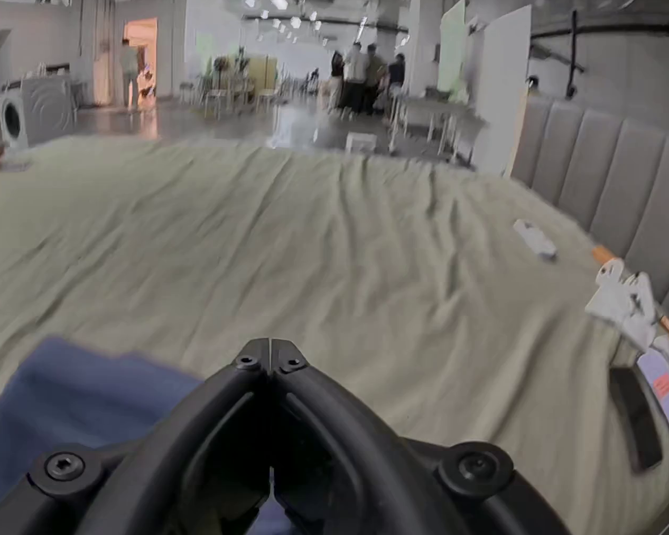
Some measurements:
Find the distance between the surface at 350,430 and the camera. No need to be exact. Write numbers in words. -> three inches
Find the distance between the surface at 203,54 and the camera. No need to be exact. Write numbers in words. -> two hundred twelve inches
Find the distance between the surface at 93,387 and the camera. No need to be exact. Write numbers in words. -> seven inches
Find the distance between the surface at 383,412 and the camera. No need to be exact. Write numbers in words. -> nine inches
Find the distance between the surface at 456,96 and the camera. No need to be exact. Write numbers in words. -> one hundred twenty-four inches
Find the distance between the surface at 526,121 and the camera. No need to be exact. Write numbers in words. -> thirty-six inches
